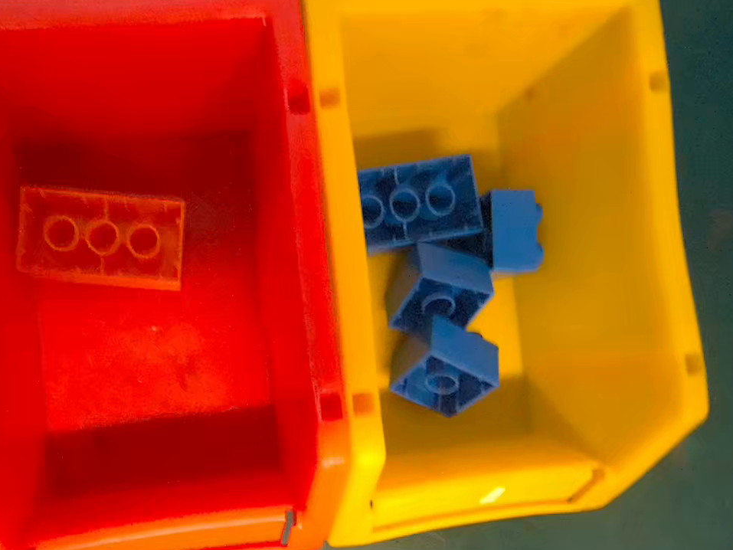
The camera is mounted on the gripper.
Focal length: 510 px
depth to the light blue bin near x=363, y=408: No light blue bin visible.
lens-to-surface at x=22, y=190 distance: 17.7 cm.
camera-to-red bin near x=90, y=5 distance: 14.0 cm.
